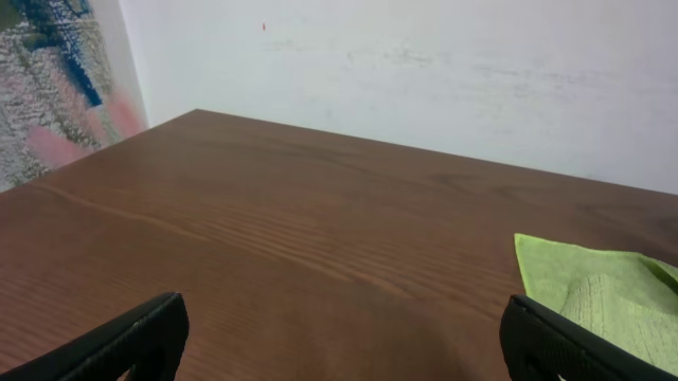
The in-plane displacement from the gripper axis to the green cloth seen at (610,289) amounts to 26.8 cm right and 16.6 cm down.
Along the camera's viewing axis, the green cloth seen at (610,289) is 33.9 cm out.
